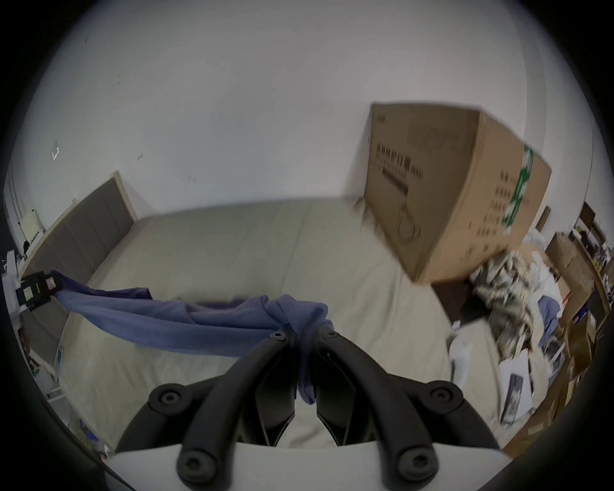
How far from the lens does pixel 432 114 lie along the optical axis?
0.278m

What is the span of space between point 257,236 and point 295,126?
1.714 feet

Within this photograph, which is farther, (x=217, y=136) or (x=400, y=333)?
(x=217, y=136)

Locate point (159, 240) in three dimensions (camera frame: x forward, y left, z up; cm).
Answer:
(63.6, 65.8, 2.6)

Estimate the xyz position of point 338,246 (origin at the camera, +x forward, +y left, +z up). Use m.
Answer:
(0.582, -0.102, -0.002)

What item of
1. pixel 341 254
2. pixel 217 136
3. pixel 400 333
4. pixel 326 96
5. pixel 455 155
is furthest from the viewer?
pixel 217 136

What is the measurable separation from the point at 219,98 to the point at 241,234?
636mm

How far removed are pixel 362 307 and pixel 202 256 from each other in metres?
0.522

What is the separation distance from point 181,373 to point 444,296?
0.700 m

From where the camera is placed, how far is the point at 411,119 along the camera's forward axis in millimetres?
366

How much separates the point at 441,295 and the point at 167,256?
93.2cm

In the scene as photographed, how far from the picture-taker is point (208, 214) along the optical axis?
2.527 feet

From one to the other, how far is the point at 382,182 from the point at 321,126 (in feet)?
1.259

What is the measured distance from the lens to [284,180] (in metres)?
0.880

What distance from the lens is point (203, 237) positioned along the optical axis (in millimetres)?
635

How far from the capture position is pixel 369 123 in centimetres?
69.0

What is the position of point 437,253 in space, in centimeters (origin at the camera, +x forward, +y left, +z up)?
(38.0, -32.6, -2.0)

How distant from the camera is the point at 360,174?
2.855 feet

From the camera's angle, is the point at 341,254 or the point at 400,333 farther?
the point at 341,254

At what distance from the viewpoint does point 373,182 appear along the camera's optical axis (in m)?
0.708

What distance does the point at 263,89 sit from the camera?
57.2 centimetres

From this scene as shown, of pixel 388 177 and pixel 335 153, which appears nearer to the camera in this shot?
pixel 388 177

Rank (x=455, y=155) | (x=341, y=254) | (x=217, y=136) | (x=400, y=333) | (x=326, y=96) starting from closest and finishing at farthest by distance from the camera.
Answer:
1. (x=455, y=155)
2. (x=400, y=333)
3. (x=341, y=254)
4. (x=326, y=96)
5. (x=217, y=136)
